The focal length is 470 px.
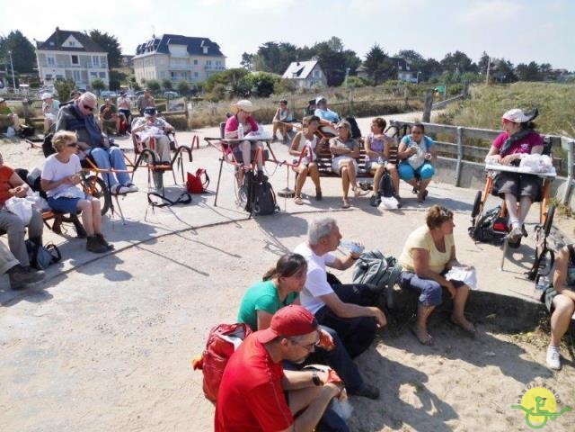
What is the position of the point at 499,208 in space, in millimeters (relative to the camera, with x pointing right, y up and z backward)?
(2601, 94, -5719)

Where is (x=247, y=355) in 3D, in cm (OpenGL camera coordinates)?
(-18, -64, -214)

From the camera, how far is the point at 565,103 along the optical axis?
1261cm

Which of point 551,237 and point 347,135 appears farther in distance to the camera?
point 347,135

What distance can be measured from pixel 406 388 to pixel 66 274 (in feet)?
11.1

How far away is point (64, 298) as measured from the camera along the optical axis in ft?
13.8

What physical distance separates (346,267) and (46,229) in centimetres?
423

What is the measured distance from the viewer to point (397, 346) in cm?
381

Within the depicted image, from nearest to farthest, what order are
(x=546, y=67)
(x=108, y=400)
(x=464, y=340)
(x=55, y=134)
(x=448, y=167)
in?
(x=108, y=400)
(x=464, y=340)
(x=55, y=134)
(x=448, y=167)
(x=546, y=67)

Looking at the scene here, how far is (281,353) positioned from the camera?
7.13 feet

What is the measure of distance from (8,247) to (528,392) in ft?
15.5

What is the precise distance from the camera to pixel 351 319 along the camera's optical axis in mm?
3338

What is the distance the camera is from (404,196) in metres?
7.79

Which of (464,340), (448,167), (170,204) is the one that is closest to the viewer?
(464,340)

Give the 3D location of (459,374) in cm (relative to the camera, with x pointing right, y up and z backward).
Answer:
(128, -118, -345)

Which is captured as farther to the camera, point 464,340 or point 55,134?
point 55,134

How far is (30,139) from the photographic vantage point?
818 centimetres

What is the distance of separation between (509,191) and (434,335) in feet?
7.27

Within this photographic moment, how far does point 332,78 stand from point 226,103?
60092 mm

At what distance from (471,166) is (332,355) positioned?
670 cm

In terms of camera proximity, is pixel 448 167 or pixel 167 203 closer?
pixel 167 203

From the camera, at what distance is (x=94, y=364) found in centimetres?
334

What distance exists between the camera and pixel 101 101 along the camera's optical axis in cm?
3238
